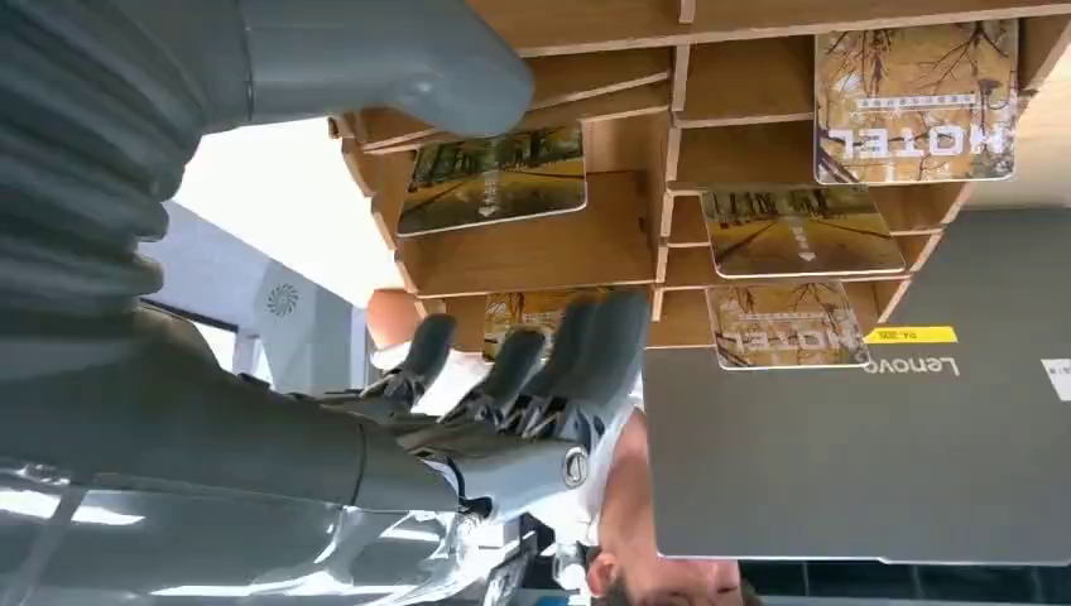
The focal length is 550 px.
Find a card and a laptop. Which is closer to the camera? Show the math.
Card: at (916, 85), depth: about 15.5 cm
Laptop: at (891, 461), depth: about 33.3 cm
Comparison: 15.5 < 33.3
Closer to the camera: card
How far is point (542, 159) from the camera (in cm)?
16.5
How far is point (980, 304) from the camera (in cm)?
38.4
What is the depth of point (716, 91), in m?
0.17
